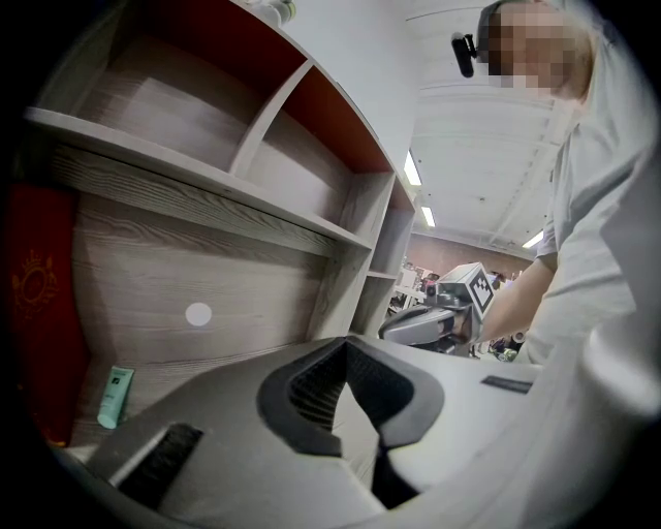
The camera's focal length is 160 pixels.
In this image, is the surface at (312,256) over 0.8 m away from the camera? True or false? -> False
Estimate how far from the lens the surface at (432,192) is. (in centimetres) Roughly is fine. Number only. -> 288
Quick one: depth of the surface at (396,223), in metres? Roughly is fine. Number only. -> 0.59
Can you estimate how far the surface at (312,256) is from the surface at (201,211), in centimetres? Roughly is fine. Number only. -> 27
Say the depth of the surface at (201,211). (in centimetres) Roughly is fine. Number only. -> 20
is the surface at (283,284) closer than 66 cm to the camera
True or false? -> True
